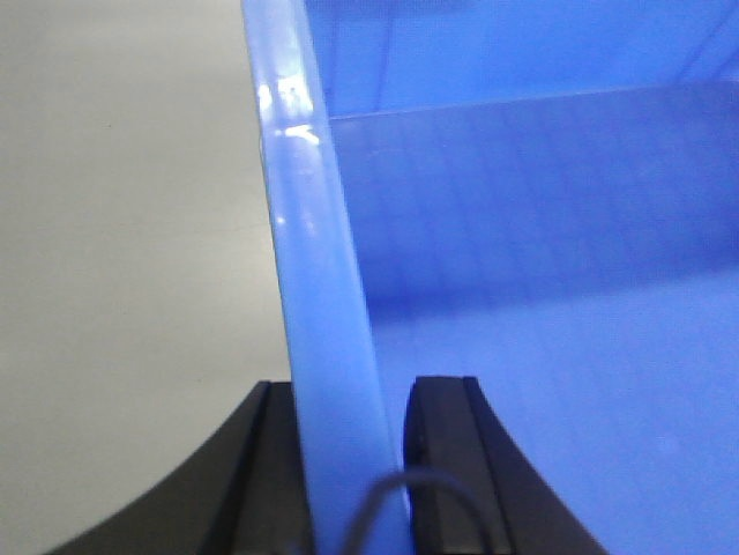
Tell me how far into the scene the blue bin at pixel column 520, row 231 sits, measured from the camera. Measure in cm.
About 30.3 cm
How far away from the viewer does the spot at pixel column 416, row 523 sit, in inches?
About 3.3 in
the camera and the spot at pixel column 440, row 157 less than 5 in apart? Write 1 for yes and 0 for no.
0
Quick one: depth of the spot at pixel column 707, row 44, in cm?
About 34.9 cm
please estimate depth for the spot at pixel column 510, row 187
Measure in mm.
About 316 mm
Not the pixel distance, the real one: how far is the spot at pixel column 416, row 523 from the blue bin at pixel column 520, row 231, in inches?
About 9.3 in
